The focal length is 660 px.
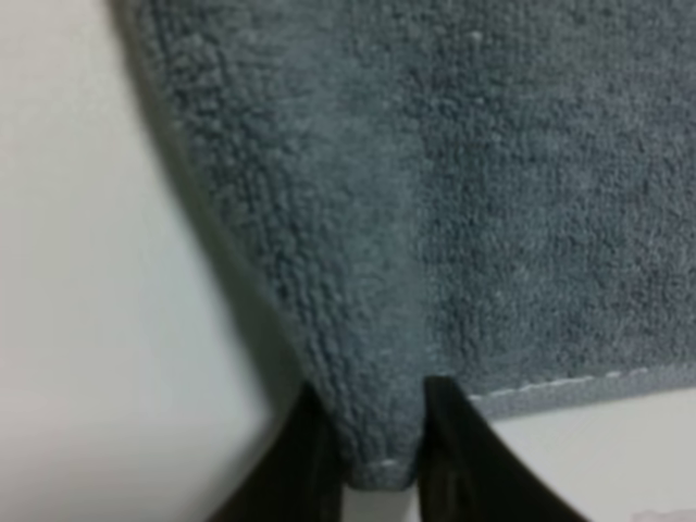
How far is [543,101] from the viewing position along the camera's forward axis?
110 millimetres

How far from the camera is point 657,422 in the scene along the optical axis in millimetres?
137

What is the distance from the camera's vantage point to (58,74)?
0.310ft

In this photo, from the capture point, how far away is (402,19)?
0.102m

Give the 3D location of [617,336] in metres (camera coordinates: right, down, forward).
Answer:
(0.050, 0.014, 0.125)

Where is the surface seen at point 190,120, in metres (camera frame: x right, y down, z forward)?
(-0.023, -0.021, 0.098)

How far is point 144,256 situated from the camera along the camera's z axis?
103 millimetres

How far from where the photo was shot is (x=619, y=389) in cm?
12.9

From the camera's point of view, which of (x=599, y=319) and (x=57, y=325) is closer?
(x=57, y=325)

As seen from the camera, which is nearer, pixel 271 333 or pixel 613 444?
pixel 271 333

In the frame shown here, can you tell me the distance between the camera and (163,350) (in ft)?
0.352

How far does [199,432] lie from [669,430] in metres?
0.095

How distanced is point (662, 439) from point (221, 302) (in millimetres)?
95

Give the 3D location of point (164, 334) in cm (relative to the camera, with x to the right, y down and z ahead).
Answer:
(-3.0, 1.2, 10.7)

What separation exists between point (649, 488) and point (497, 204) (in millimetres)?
74

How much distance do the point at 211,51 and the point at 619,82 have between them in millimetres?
68

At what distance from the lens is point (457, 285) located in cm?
11.5

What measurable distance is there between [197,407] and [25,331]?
2.9 cm

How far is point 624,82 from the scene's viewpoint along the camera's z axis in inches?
4.47
